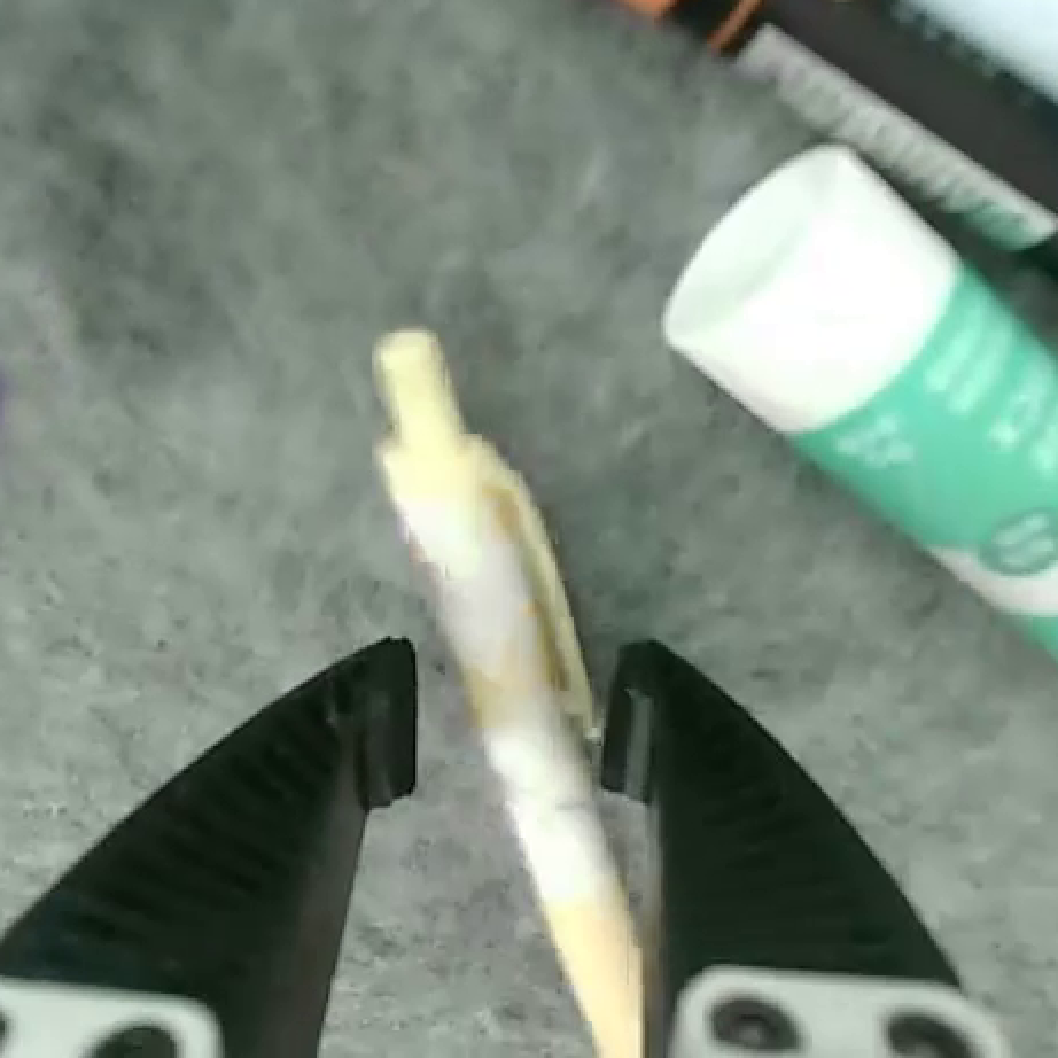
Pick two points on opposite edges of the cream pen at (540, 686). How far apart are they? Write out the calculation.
Physical size ≈ 1.4 cm
Edge pixels: (472, 711), (584, 670)
Size in pixels = √((584 − 472)² + (711 − 670)²) = 119 px
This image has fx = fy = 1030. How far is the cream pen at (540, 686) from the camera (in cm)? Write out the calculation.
Distance = focal length × physical size / size in pixels = 1030 × 1.4 / 119 = 12.1 cm
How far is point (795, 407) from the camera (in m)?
0.084
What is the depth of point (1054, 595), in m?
0.091
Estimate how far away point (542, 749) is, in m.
0.125
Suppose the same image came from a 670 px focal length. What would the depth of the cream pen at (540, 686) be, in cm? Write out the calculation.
Distance = focal length × physical size / size in pixels = 670 × 1.4 / 119 = 7.9 cm
